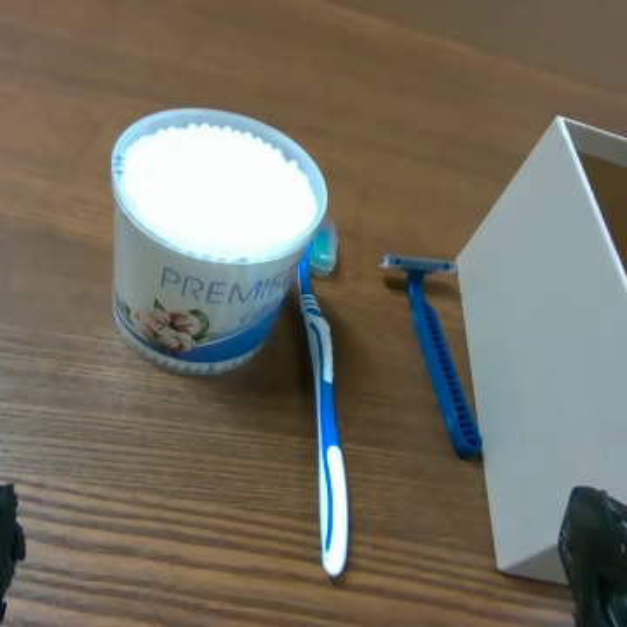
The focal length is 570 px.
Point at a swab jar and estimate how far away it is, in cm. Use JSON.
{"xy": [216, 182], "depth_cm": 21.0}
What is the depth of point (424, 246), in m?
0.350
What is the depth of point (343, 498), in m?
0.222
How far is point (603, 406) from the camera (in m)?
0.192
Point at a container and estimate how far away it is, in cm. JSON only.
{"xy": [197, 298], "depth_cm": 20.6}
